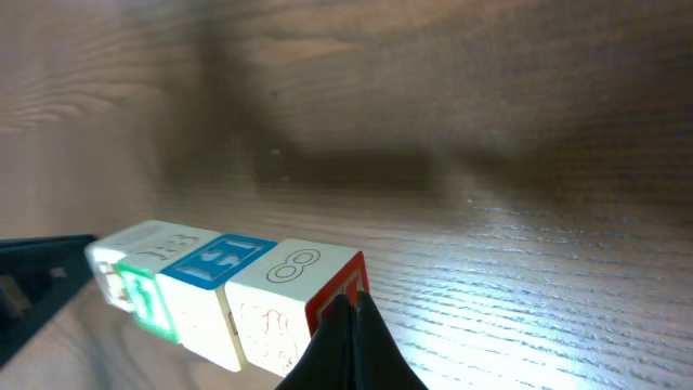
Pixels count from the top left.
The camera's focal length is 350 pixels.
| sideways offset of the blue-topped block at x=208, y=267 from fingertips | 44 mm left |
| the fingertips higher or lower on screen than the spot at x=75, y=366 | higher |
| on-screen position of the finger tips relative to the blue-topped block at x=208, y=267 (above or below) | below |
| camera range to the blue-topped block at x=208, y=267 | 114 mm |
